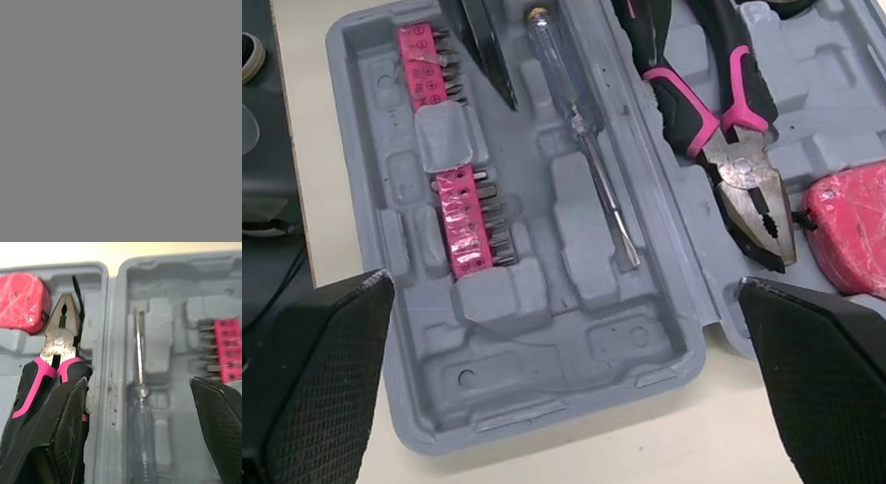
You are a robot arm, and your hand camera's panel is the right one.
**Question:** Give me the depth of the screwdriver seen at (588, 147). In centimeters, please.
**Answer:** 22.5cm

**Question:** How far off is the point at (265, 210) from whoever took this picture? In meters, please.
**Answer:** 0.338m

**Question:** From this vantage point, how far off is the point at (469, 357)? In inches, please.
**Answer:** 7.9in

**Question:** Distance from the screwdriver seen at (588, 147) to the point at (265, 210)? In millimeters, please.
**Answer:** 247mm

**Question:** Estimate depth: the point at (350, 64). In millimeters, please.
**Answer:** 239mm

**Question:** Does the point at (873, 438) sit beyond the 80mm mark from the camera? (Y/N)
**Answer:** N

